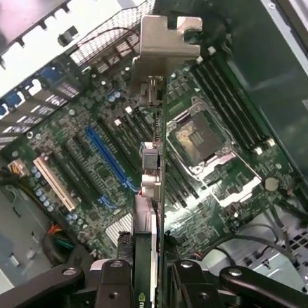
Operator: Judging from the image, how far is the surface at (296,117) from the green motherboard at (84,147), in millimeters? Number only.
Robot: 263
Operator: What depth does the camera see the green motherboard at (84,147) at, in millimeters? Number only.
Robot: 379
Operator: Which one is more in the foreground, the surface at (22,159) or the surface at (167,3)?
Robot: surface at (167,3)
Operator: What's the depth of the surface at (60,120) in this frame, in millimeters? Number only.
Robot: 375
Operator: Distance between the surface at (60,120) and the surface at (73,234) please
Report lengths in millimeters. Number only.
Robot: 159
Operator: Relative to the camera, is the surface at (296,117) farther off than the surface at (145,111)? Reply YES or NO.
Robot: NO
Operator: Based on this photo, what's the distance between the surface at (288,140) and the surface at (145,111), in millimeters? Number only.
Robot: 191
